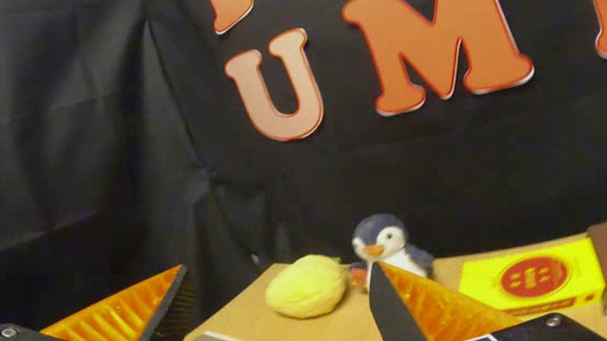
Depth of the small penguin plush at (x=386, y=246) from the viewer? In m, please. It's roughly 0.667 m from the lens.
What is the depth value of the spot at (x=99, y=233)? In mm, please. The depth is 1006 mm.
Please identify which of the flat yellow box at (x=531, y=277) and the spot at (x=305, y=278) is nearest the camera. The flat yellow box at (x=531, y=277) sits closer.
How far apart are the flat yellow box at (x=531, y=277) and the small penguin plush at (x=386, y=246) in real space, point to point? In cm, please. Looks like 29.6 cm.
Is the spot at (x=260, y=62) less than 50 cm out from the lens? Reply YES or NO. NO
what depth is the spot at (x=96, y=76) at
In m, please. Somewhere near 1.056 m.
